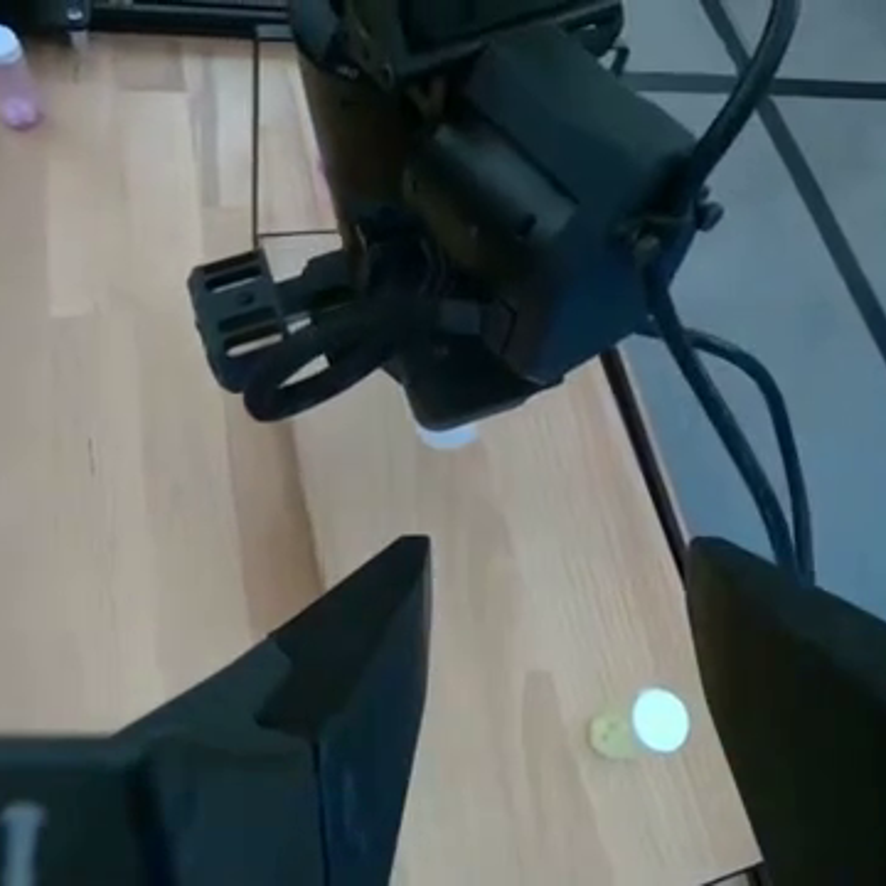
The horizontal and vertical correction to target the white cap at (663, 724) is 72 millimetres right and 187 millimetres down.
